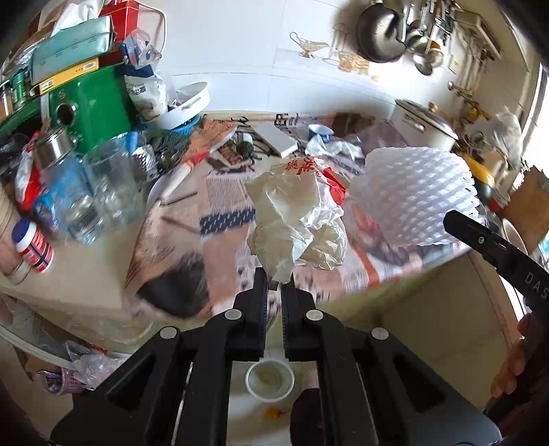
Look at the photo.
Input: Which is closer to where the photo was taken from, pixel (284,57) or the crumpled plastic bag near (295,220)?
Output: That's the crumpled plastic bag near (295,220).
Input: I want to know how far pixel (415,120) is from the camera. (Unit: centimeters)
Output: About 46.7 cm.
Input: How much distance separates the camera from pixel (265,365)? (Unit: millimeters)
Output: Its depth is about 718 mm.
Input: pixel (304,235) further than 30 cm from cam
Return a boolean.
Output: false
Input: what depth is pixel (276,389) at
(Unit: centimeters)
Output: About 66.0 cm.
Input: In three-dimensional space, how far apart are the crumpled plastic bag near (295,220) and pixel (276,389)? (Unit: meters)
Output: ~0.881 m
